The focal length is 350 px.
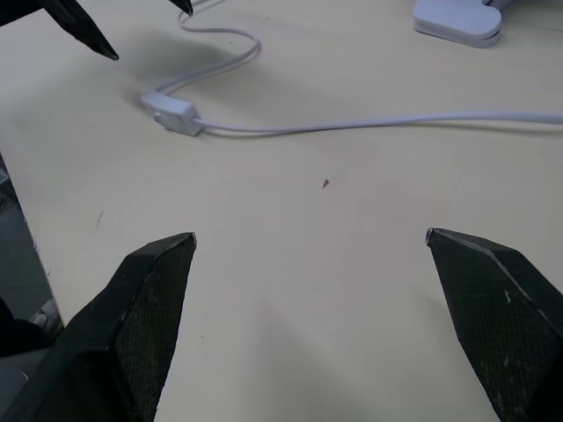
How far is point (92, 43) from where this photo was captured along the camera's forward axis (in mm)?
273

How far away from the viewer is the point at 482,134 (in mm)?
219

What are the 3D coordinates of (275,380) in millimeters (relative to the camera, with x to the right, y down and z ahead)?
(0, 66, 134)

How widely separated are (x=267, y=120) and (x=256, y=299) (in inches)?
6.01

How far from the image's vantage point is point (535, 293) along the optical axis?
0.063m

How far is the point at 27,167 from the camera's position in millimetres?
282

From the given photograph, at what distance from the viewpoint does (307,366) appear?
5.42 inches

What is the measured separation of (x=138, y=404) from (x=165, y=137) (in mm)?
243

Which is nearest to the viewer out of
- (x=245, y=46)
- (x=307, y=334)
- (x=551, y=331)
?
(x=551, y=331)

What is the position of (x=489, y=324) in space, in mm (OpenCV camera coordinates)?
(45, 24, 72)

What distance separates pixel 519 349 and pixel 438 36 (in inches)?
12.50

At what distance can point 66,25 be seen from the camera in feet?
0.844

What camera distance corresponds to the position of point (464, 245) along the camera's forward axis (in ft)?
0.271

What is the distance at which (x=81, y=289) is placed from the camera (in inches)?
7.77

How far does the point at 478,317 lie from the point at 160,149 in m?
0.248

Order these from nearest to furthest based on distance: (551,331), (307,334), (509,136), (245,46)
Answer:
1. (551,331)
2. (307,334)
3. (509,136)
4. (245,46)

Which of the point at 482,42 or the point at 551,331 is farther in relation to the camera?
the point at 482,42

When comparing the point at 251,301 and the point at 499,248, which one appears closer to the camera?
the point at 499,248

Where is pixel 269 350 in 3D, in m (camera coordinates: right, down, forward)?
(-0.003, 0.059, 0.145)

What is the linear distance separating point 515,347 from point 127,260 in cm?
7.9

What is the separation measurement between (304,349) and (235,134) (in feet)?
0.569

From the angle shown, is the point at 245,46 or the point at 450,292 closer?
the point at 450,292

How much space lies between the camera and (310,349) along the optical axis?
14.3 cm
